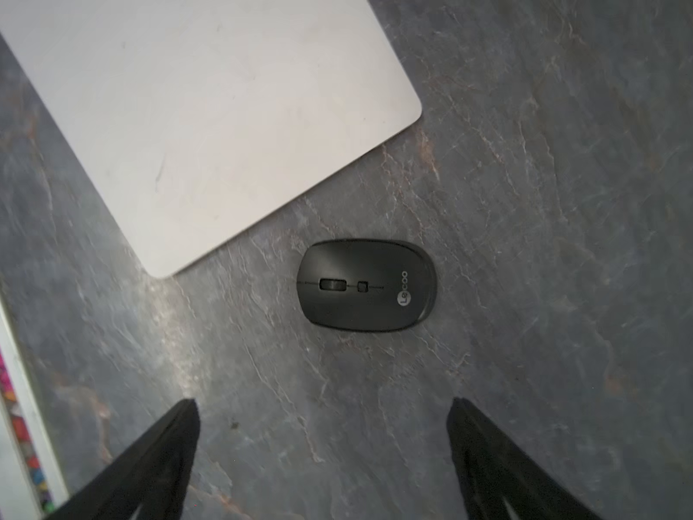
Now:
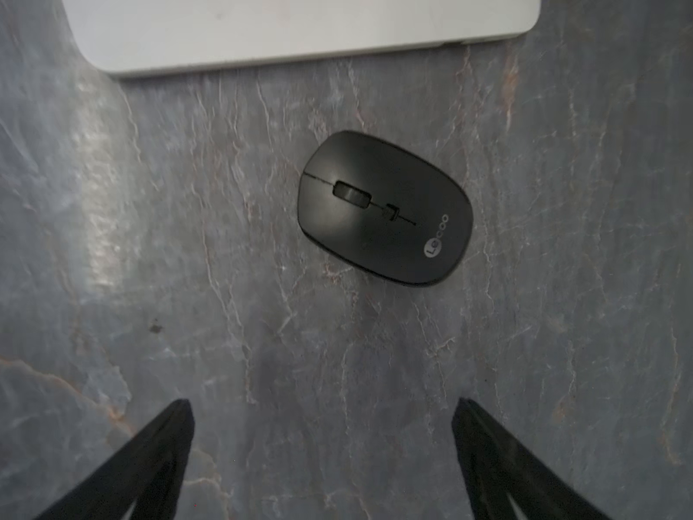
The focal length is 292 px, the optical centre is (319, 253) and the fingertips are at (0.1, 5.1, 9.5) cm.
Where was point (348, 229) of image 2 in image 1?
[340, 309]
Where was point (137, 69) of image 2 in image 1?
[180, 268]
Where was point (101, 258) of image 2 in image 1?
[188, 389]
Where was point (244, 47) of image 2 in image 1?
[235, 226]
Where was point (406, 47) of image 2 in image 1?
[336, 171]
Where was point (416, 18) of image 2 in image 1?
[335, 153]
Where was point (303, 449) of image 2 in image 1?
[374, 489]
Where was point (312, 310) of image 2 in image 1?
[340, 372]
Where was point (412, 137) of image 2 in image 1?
[366, 220]
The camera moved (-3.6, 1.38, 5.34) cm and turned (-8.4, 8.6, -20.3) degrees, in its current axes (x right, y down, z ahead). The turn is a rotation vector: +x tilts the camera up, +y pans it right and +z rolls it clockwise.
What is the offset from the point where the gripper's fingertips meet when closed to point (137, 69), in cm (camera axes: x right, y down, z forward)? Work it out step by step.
Same point in image 1: (180, 268)
Lens distortion: small, but non-square pixels can throw off triangulation
Depth by eye ~ 11.1 cm
Right of the camera ~ -7.0 cm
Down from the camera ~ -6.5 cm
Offset = (right, down, depth) - fingertips = (-7.0, -6.5, 11.1) - (0.1, 5.1, 9.5) = (-7.1, -11.6, 1.6) cm
Between the fingers? no
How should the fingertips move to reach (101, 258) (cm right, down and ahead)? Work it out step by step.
Same point in image 1: (188, 389)
Lens distortion: small, but non-square pixels can throw off triangulation
Depth by eye ~ 13.2 cm
Right of the camera = (x - centre x) * depth / focal length = (101 - 319) * 13.2 / 292 = -9.9 cm
Down from the camera = (y - centre y) * depth / focal length = (258 - 253) * 13.2 / 292 = 0.2 cm
Offset = (right, down, depth) - fingertips = (-9.9, 0.2, 13.2) - (0.1, 5.1, 9.5) = (-10.0, -4.9, 3.7) cm
Between the fingers? no
